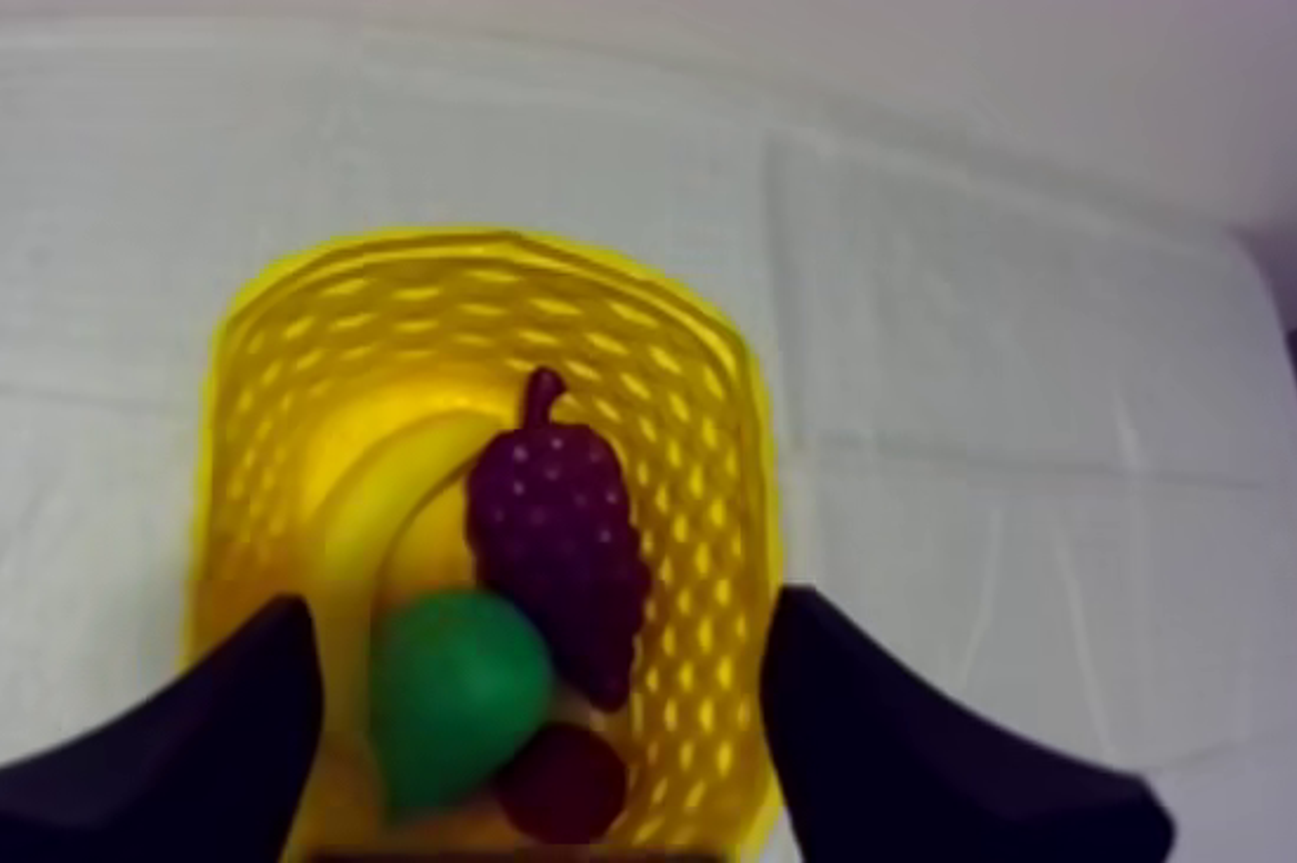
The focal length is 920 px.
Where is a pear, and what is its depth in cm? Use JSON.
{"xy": [456, 687], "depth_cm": 27.7}
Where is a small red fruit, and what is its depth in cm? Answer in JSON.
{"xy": [564, 786], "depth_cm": 29.1}
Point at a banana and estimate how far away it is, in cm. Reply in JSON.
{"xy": [385, 508], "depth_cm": 34.8}
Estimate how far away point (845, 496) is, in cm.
41.2
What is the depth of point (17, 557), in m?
0.311
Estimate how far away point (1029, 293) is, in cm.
49.2
